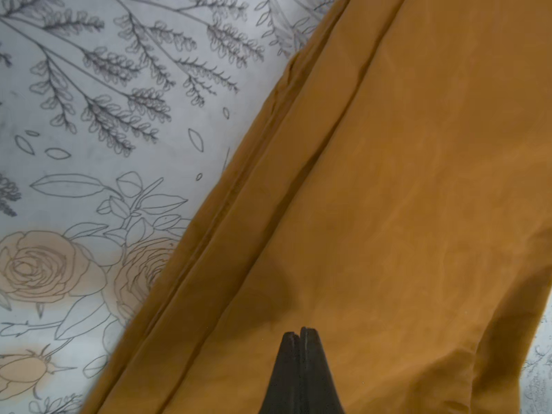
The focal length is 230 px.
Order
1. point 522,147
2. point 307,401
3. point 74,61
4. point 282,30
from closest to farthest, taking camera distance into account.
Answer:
point 307,401 < point 74,61 < point 282,30 < point 522,147

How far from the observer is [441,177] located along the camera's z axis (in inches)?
4.79

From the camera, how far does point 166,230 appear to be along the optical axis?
108mm

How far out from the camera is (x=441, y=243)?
0.131m

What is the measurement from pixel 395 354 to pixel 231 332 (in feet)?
0.322

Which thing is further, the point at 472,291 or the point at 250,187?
the point at 472,291

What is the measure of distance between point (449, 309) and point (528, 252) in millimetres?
88

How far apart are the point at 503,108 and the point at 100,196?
0.692ft

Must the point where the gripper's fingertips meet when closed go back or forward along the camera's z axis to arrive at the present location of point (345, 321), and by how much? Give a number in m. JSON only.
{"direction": "forward", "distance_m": 0.032}

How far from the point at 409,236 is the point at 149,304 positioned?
13.3 cm

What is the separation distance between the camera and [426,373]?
0.150 m

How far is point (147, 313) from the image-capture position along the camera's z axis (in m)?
0.109

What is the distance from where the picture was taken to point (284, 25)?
0.363 feet

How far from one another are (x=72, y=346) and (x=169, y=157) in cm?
8.2

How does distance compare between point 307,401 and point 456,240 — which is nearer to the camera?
point 307,401

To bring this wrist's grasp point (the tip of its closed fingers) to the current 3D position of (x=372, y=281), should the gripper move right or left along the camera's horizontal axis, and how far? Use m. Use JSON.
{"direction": "right", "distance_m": 0.045}

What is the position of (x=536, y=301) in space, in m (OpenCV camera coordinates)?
(0.204, 0.069, 0.164)

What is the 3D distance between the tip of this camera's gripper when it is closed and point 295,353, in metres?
0.016

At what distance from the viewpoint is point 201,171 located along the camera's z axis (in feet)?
0.358

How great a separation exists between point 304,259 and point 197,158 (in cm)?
6.9

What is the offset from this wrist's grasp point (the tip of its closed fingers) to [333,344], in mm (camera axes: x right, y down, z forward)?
(25, 23, 35)

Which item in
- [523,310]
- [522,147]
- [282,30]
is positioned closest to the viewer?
[282,30]

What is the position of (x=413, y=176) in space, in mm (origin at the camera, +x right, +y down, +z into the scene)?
(73, -15, 117)

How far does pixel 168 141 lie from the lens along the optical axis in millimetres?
104

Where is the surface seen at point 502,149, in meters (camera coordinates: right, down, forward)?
(0.138, -0.033, 0.130)

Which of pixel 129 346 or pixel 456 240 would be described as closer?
pixel 129 346

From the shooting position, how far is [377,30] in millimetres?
106
